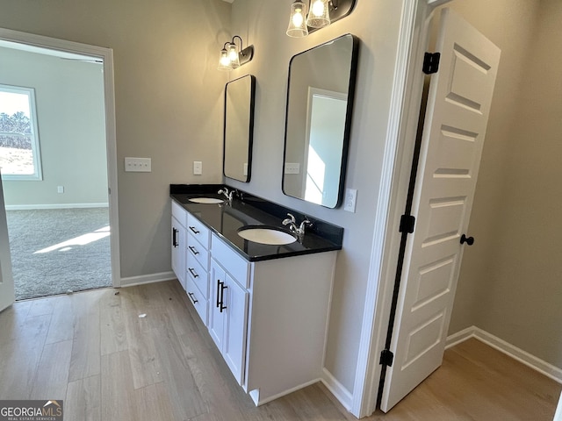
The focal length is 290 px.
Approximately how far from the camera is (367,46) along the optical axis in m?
1.39

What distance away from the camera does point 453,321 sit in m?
2.14

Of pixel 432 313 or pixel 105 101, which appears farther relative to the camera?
pixel 105 101

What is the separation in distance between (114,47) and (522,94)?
3062 mm

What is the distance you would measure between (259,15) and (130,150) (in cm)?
155

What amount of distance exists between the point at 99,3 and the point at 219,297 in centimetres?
243

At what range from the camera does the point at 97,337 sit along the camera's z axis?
201 cm

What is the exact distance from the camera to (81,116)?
18.1 ft

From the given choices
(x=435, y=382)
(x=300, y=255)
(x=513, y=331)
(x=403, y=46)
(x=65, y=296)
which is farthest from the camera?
(x=65, y=296)

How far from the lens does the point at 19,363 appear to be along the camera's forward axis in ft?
5.65

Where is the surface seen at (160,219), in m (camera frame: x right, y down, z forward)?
(-1.17, 0.09, 2.82)

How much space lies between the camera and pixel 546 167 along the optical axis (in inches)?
76.0

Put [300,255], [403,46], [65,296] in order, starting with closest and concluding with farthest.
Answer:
[403,46] → [300,255] → [65,296]

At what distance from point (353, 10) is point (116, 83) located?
1966 mm

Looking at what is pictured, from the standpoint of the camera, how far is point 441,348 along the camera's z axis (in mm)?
1881

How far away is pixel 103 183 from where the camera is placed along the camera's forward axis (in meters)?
5.93

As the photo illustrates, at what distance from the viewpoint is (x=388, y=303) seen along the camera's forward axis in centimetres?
144

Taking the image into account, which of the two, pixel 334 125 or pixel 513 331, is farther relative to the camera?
pixel 513 331

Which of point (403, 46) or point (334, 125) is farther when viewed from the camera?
point (334, 125)

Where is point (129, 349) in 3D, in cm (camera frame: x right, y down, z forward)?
(-99, 91, 191)

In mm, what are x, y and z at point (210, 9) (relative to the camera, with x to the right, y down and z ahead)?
(-642, -1829, 2654)

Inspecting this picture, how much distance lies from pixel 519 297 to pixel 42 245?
4.96m

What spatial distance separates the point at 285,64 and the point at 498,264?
214 centimetres
